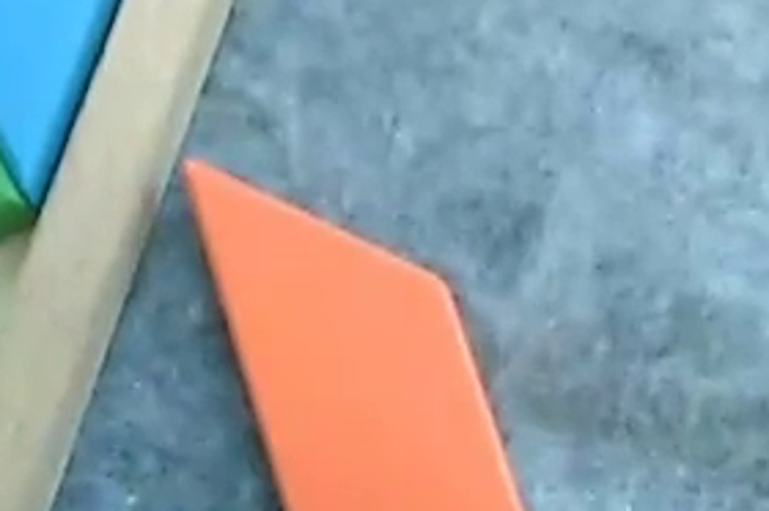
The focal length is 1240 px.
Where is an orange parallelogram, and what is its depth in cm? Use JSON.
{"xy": [369, 394], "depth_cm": 13.8}
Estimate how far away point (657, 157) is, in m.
0.159
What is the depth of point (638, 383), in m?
0.152
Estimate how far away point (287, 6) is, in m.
0.159
